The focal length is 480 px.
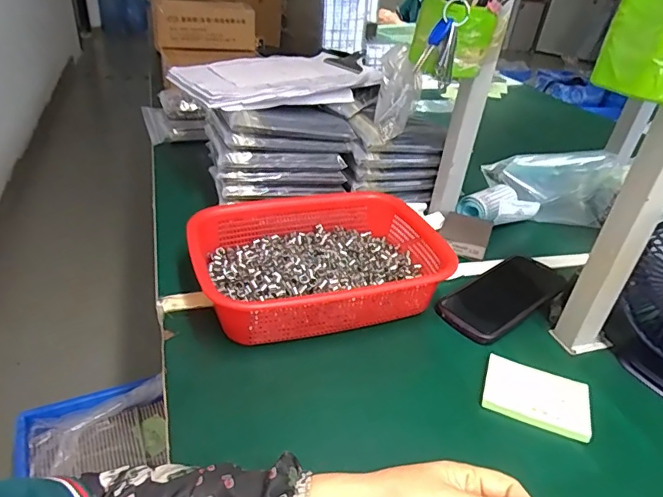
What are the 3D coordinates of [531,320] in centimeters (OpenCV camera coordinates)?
(24.1, 8.7, 58.1)

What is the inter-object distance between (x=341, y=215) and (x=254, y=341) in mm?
243

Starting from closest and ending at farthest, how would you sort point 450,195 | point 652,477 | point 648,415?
1. point 652,477
2. point 648,415
3. point 450,195

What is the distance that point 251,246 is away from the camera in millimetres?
622

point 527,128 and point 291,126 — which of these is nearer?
point 291,126

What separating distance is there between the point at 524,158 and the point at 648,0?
592mm

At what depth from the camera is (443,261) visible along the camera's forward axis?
54.1cm

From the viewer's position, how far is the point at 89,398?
1074 millimetres

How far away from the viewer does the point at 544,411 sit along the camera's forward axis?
0.455 meters

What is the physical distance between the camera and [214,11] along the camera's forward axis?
1352mm

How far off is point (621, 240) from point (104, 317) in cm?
197.5

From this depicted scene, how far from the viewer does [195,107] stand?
3.512ft

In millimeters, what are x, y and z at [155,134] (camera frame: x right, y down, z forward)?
(-382, -248, 1027)

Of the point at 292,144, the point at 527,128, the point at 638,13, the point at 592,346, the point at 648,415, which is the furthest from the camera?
the point at 527,128

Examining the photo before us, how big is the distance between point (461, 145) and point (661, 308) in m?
0.346

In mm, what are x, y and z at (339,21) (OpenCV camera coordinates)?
(27, -812, 1738)

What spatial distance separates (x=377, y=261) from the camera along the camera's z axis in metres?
0.602

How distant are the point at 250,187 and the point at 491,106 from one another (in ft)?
3.843

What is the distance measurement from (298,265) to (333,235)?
0.397 feet

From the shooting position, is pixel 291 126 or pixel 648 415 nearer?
pixel 648 415

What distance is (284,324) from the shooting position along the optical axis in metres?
0.484

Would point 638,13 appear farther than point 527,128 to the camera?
No

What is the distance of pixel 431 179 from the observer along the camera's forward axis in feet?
2.557
